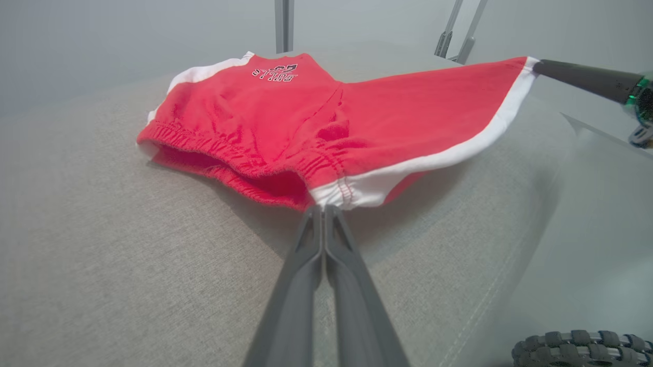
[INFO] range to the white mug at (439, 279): Not in view
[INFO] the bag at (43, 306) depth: No bag visible
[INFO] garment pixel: (285, 125)
